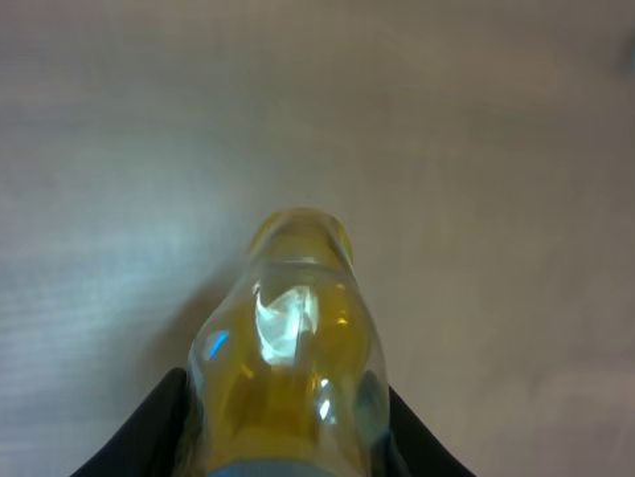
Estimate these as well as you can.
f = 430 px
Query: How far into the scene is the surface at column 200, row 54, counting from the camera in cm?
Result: 35.1 centimetres
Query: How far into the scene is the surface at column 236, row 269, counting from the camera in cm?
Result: 32.8 centimetres
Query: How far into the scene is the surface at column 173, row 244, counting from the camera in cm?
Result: 31.3 centimetres
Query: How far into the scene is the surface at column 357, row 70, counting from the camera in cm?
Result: 41.2 centimetres
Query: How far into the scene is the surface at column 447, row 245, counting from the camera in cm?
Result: 41.3 centimetres
